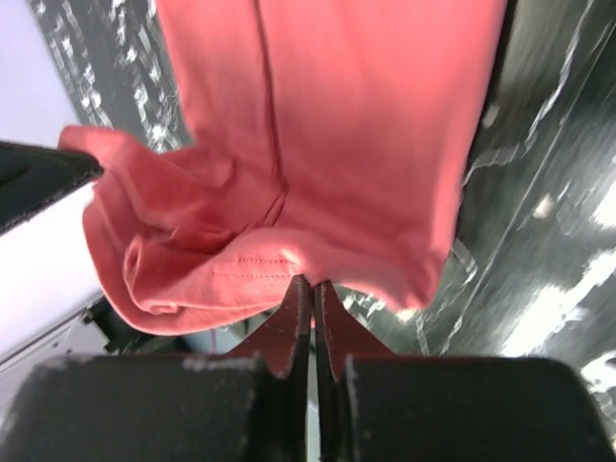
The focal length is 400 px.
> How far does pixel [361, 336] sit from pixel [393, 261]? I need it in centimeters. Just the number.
15.0
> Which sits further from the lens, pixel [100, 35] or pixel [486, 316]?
pixel [100, 35]
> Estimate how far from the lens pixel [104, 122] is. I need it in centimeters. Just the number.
51.4
